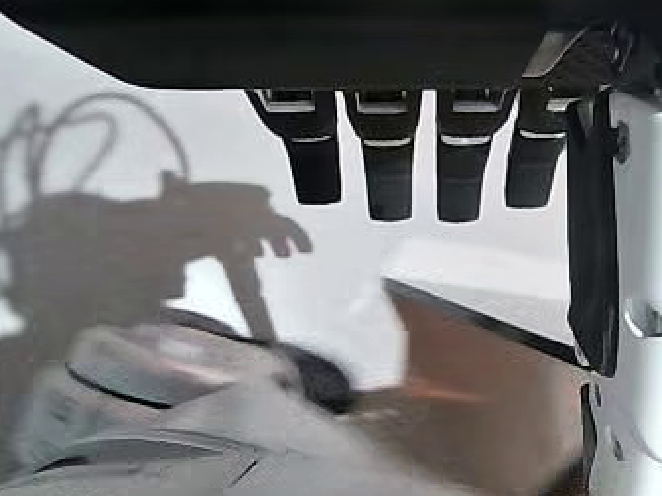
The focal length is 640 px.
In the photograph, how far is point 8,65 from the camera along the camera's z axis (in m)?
0.52

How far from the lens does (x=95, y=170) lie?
526 millimetres

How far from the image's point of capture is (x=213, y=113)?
544 mm

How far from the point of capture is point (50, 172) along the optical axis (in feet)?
1.71
